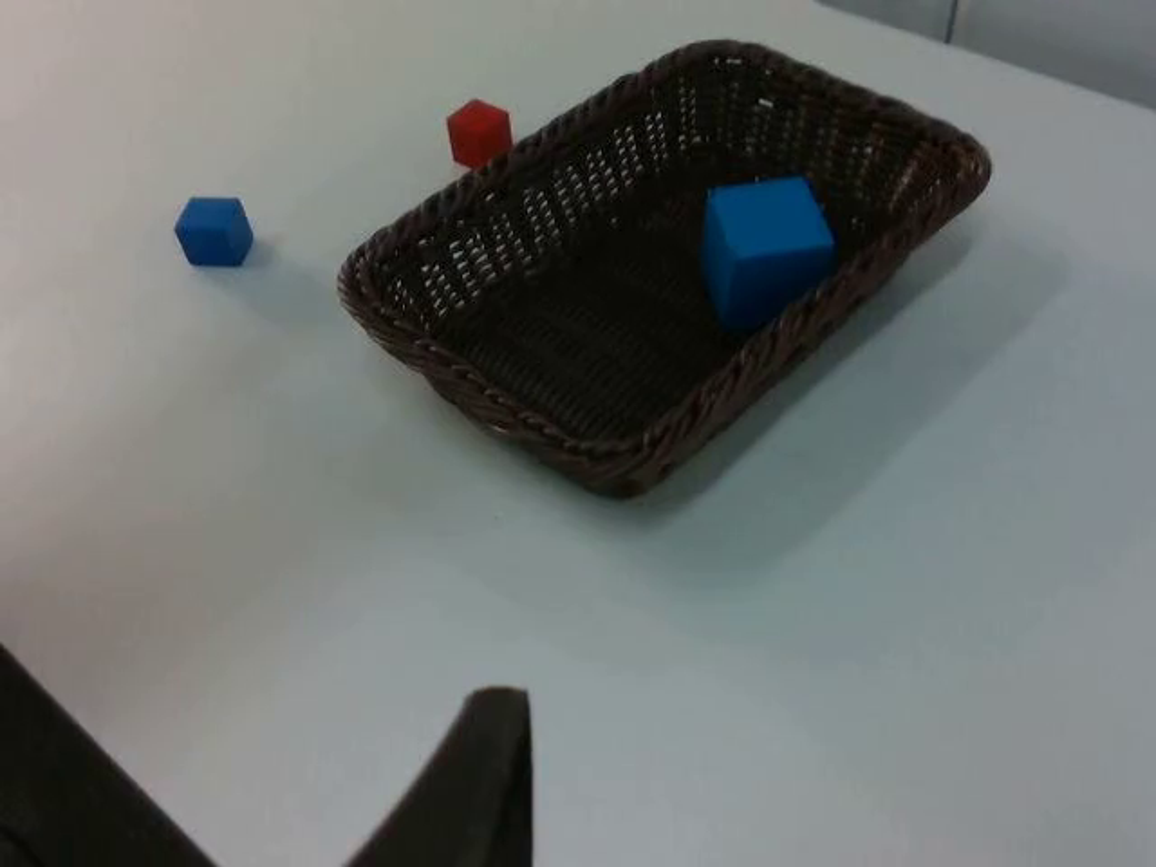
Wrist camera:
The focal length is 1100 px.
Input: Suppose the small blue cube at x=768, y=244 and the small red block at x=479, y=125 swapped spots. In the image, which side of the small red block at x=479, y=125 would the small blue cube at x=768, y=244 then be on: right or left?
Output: Left
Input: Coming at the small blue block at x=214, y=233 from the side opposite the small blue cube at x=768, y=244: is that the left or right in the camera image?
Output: Left
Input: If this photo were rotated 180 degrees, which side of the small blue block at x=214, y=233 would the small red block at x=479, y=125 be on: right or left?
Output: Left
